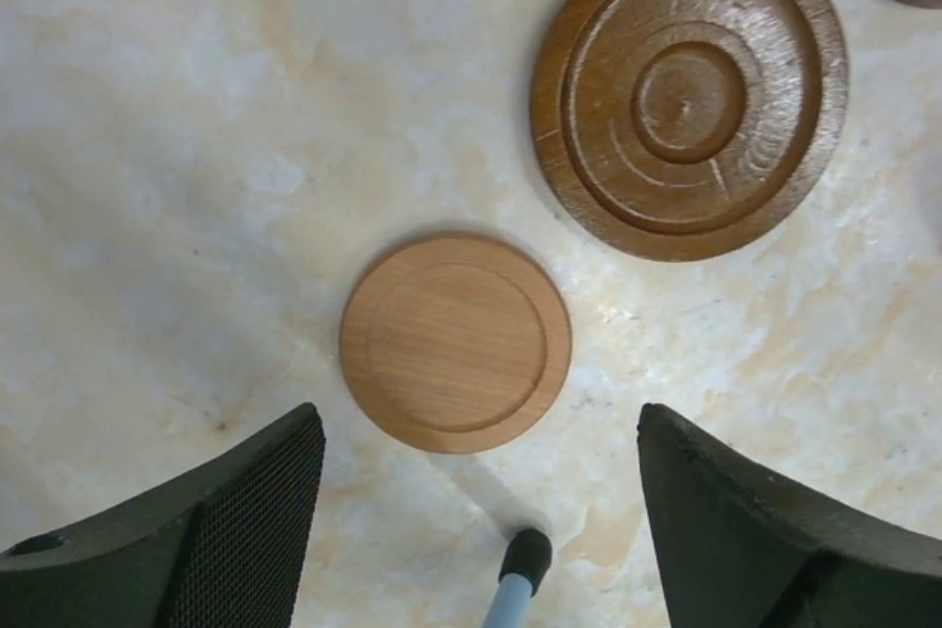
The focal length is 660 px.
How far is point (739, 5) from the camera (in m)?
0.218
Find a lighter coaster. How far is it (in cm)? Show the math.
Location: (455, 343)
Endpoints: (339, 342), (571, 342)
Size in the image = 571 - 339 = 232 px
Physical size ≈ 9.0 cm
Depth = focal length * physical size / size in the image = 660 * 9.0 / 232 = 25.6 cm
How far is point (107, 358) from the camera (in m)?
0.260
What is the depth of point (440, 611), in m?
0.304
